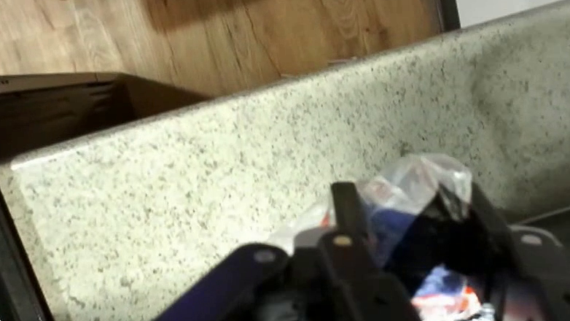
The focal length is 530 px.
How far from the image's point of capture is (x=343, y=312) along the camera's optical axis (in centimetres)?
9.8

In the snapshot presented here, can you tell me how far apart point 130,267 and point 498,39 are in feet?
1.628

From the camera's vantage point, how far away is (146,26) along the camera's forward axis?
145.0cm

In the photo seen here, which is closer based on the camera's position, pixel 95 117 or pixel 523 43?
pixel 523 43

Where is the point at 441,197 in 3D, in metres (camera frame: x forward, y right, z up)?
(0.152, 0.045, -0.011)

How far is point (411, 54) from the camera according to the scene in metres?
0.605

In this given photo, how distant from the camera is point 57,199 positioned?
0.603 m

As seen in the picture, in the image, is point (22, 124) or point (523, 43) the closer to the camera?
point (523, 43)

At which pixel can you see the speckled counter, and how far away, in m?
(193, 157), 0.606 m

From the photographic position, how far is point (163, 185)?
23.96 inches

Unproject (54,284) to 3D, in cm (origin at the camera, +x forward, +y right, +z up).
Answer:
(61.0, -25.7, -13.9)

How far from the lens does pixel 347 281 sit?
0.106 meters

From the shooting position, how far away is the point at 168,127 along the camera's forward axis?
60.1cm

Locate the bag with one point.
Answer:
(426, 177)

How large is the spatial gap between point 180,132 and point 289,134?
0.399 feet

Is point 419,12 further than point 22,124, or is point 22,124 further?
point 419,12

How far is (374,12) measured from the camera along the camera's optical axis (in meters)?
1.463

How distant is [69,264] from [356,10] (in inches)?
42.89

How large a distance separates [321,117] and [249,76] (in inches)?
35.57
